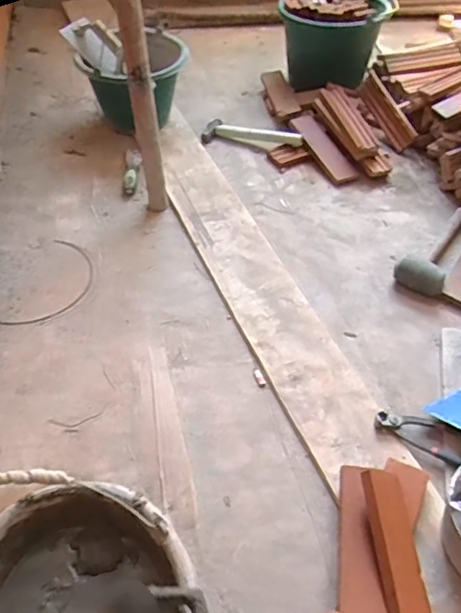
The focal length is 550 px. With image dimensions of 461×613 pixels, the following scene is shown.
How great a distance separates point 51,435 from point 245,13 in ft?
5.209

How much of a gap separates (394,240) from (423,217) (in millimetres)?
112

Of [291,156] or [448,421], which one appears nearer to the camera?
[448,421]

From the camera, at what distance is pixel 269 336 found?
0.993m

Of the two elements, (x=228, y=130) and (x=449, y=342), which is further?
(x=228, y=130)

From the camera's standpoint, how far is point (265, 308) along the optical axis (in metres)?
1.035

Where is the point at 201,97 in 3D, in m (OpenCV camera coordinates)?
(-0.079, -0.574, 1.512)

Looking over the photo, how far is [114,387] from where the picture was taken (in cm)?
91.7

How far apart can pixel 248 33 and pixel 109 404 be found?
145.8 centimetres

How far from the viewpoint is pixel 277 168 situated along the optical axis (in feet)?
4.420

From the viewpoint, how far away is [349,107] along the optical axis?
1371mm

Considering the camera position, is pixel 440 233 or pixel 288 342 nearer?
pixel 288 342

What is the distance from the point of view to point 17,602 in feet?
1.991

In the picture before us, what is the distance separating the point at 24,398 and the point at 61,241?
377mm

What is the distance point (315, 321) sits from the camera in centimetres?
102.4

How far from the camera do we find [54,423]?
87.5cm

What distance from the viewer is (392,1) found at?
1443 millimetres

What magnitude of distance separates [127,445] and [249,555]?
244mm

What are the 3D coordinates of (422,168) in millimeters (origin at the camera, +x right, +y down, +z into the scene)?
(478, -343, 1366)

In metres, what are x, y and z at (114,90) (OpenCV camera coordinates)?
(-0.286, -0.533, 1.356)

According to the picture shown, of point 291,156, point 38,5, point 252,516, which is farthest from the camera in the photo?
point 38,5

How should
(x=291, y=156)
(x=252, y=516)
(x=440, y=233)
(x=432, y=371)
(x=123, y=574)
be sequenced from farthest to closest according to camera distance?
(x=291, y=156) → (x=440, y=233) → (x=432, y=371) → (x=252, y=516) → (x=123, y=574)

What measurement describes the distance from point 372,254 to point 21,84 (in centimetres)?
111.1
